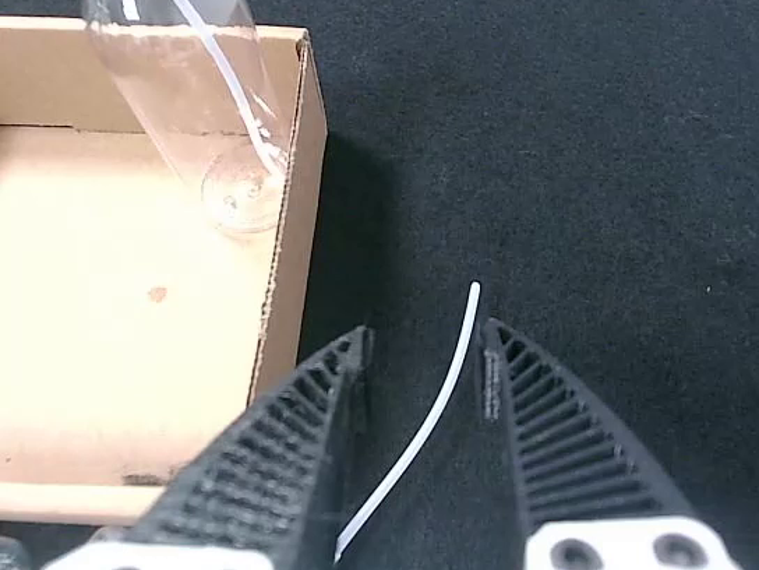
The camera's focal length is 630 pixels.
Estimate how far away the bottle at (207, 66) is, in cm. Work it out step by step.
Physical span ≈ 3.8 cm
Edges: (127, 100), (258, 46)
Apparent span = √((258 - 127)² + (100 - 46)²) = 142 px
Distance from the camera = focal length × physical span / apparent span = 630 × 3.8 / 142 = 16.9 cm
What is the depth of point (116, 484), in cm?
19.4
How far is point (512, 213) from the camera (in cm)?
23.2
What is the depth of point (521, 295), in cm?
21.8
